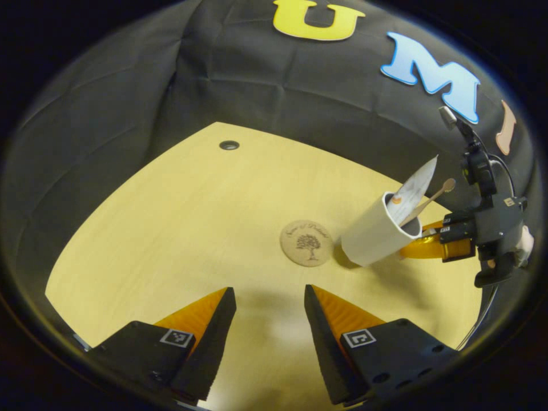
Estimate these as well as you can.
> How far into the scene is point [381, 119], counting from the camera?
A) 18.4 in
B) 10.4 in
A
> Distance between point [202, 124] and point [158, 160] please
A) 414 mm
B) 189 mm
A
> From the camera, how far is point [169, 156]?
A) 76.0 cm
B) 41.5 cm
B
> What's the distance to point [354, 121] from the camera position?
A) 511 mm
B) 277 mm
A
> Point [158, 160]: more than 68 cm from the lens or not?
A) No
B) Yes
A
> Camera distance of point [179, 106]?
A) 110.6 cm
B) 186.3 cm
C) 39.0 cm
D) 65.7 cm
D
